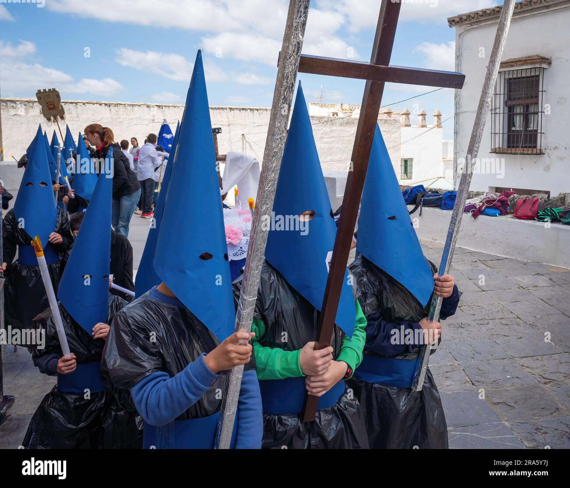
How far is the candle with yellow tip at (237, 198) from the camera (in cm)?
434.4
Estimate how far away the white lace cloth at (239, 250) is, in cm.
361.7
